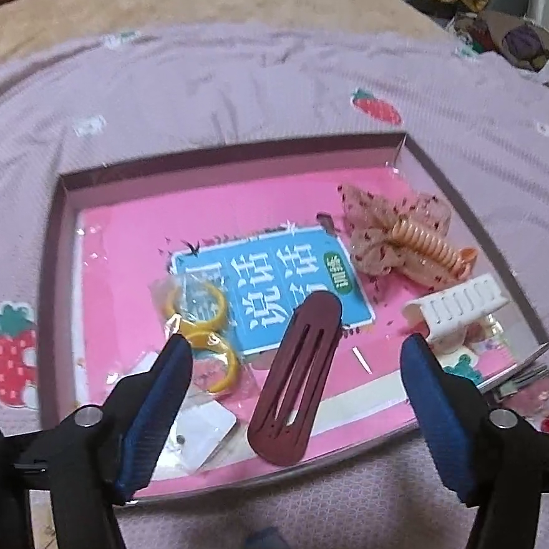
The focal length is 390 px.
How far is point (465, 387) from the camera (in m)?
0.085
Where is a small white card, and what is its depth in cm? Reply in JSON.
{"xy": [200, 432], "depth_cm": 18.1}
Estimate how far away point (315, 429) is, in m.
0.197
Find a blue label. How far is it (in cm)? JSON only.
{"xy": [275, 287], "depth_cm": 25.1}
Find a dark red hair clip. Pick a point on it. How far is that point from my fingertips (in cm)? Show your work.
Where the fingertips would meet: pixel (292, 348), depth: about 13.1 cm
Dark red hair clip: pixel (296, 376), depth: about 20.8 cm
Ahead = object depth - fingertip depth = 20.8 - 13.1 = 7.7 cm
Right of the fingertips: about 0.2 cm
Down from the fingertips: about 3.8 cm
Distance = sqrt(ahead^2 + right^2 + down^2) = sqrt(7.7^2 + 0.2^2 + 3.8^2) = 8.6 cm
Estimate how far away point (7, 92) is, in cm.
34.9
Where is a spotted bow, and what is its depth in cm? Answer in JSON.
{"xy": [388, 230], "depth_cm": 25.6}
